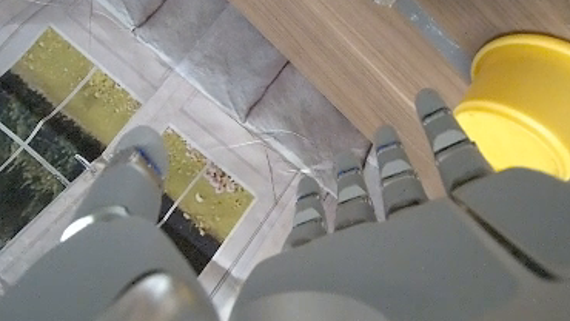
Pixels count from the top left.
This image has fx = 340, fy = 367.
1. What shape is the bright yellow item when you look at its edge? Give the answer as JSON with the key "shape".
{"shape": "round"}
2. I'd like the distance from the camera to the point at (328, 192).
0.480 m
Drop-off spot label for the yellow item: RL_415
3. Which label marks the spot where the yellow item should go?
RL_415
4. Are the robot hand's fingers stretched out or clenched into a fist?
The fingers are stretched out.
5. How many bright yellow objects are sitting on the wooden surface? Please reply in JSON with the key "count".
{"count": 1}
6. Depth to the yellow cup @ (543, 105), please.
0.166 m
